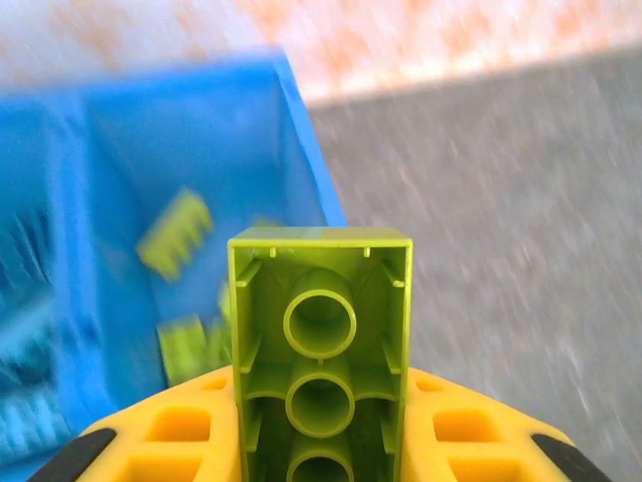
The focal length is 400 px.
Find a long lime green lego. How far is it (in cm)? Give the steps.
Pixel: (335, 286)
Edge pixels: (233, 354), (407, 354)
Size in the image = 407 - 233 = 174 px
Real size ≈ 3.2 cm
Distance from the camera = focal length × real size / size in the image = 400 × 3.2 / 174 = 7.4 cm
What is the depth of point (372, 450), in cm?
8.4
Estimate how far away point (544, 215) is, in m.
0.381
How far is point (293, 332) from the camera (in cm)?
7.7
